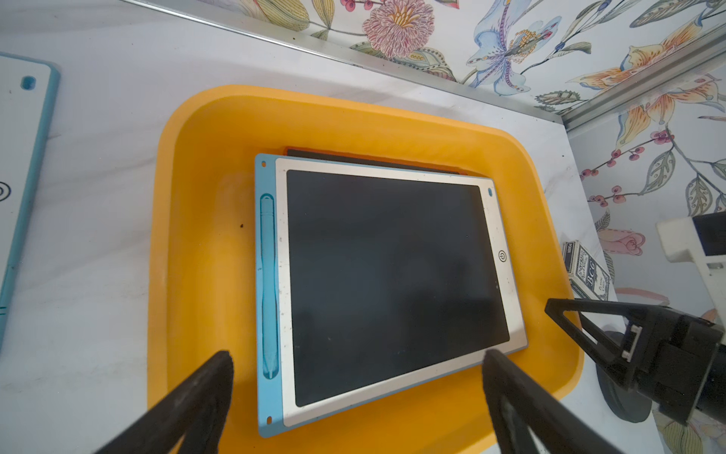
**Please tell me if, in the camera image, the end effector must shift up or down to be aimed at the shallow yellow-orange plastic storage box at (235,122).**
up

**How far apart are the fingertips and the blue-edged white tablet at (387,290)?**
about 0.136 meters

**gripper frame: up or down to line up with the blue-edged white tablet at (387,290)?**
down

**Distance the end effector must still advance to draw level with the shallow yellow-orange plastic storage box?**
about 0.128 meters

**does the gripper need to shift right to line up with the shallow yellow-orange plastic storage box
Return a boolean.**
false

